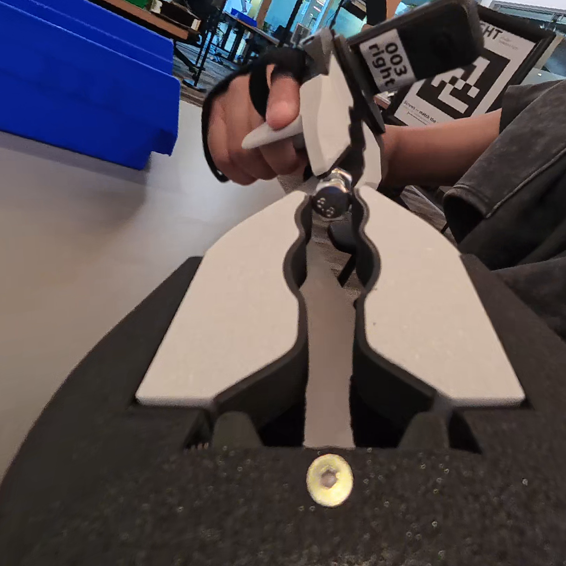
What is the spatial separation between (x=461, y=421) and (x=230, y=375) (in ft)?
0.13

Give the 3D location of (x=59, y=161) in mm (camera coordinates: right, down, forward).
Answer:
(-188, -108, 337)

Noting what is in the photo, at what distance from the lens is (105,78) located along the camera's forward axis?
31.2 cm

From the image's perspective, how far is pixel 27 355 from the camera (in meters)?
0.20

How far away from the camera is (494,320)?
7.3cm

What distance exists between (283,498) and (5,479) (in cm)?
4.0

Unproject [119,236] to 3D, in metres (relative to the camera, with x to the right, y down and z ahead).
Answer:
(-0.117, -0.038, 0.293)

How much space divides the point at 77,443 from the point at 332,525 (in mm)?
40

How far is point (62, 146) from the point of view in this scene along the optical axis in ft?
1.16

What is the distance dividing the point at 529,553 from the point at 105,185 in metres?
0.36

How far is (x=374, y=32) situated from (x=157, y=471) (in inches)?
10.54

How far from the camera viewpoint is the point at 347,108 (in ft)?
0.59

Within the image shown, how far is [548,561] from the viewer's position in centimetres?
4.4

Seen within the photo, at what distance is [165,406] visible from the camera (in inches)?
2.73

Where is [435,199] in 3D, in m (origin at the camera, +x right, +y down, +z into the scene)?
(0.565, -0.310, 1.272)

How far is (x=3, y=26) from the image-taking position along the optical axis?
0.907ft

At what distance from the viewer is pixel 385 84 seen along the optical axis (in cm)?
24.7
